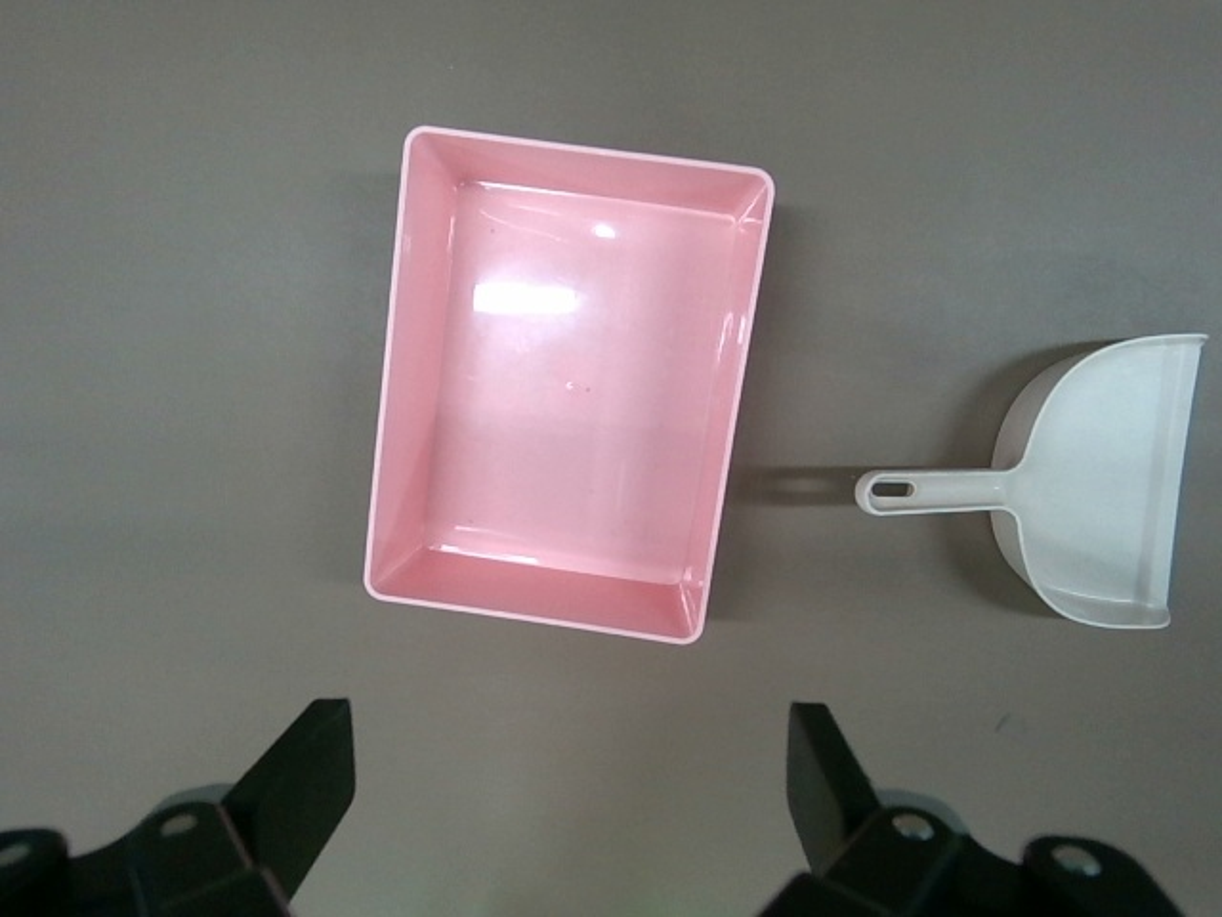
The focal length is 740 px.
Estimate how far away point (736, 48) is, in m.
0.563
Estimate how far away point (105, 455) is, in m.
0.615
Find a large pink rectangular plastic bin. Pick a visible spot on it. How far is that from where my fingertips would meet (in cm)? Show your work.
Where the fingertips would meet: at (570, 746), depth ≈ 16.4 cm
Large pink rectangular plastic bin: at (575, 285), depth ≈ 58.8 cm
Ahead = object depth − fingertip depth = 58.8 − 16.4 = 42.4 cm
Right of the fingertips ≈ -2.2 cm
Down from the fingertips ≈ -20.6 cm
Straight-line distance = √(ahead² + right² + down²) = √(42.4² + (-2.2)² + (-20.6)²) = 47.2 cm
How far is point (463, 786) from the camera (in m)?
0.646
